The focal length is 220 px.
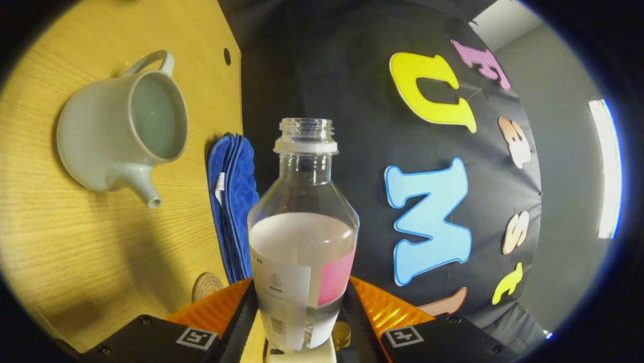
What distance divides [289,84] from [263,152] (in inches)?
9.85

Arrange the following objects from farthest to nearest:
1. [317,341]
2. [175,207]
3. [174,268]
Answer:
[175,207] > [174,268] > [317,341]

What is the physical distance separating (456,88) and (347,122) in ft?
1.733

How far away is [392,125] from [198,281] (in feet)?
2.029

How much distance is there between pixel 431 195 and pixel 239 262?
547mm

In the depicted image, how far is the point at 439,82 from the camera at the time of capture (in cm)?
63.8

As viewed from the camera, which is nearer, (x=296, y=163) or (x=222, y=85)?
(x=296, y=163)

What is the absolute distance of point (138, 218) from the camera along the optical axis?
0.417 feet

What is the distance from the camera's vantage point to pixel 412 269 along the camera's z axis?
0.553 metres

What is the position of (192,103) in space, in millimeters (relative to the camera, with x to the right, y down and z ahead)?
(-190, -137, 262)

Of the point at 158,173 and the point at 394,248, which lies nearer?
the point at 158,173

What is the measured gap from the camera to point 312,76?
58.3 cm

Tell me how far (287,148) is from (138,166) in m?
0.078

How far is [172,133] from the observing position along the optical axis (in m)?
0.115

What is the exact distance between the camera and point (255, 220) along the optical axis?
0.321 ft

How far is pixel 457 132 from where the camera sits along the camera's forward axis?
24.56 inches

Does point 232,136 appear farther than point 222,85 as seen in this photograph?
No

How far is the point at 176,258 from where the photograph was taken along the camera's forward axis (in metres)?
0.167

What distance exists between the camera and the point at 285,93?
0.571 meters

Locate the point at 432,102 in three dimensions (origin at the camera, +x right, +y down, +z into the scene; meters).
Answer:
(0.385, -0.303, 0.621)

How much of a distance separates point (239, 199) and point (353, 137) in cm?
36.5

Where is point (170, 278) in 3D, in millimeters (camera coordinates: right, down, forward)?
(-141, 105, 146)

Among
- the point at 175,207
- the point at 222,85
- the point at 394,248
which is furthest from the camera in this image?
the point at 394,248
